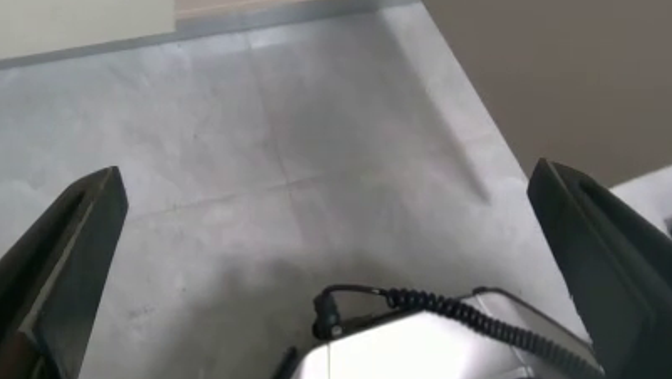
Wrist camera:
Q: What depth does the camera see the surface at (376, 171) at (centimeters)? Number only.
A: 87.1
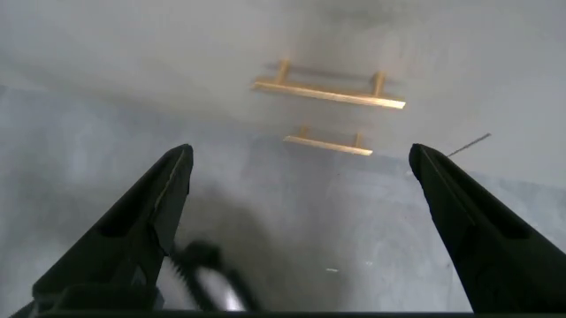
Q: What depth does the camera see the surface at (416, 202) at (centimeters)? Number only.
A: 63.8
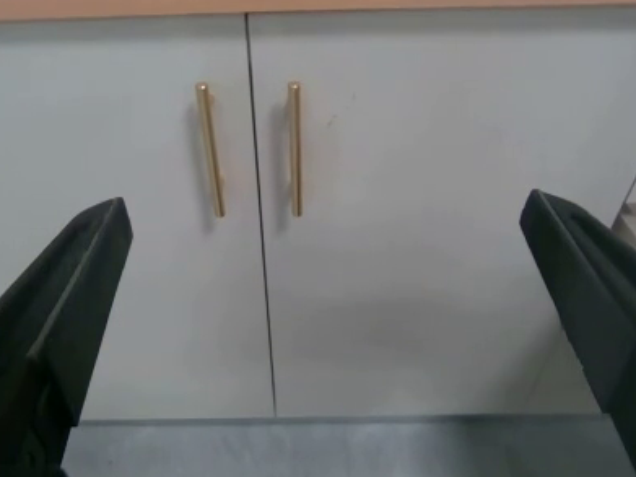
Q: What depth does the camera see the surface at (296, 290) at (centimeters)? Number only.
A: 64.7
